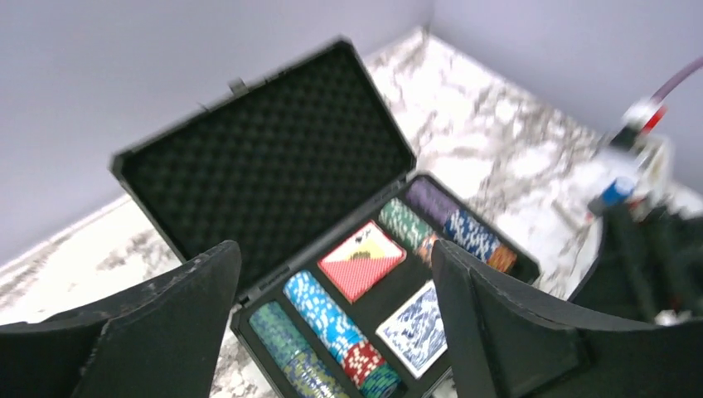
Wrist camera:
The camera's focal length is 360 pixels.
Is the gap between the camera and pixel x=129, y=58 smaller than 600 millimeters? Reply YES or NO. YES.
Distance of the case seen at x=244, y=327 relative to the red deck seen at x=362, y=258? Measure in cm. Approx. 15.8 centimeters.
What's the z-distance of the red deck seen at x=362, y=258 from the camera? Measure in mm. Approx. 445 millimeters.
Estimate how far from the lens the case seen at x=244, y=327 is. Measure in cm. Approx. 40.9 centimeters.
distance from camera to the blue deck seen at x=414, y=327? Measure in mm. Approx. 401 millimeters.
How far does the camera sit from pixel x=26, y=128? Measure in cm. Approx. 41.9 centimeters.
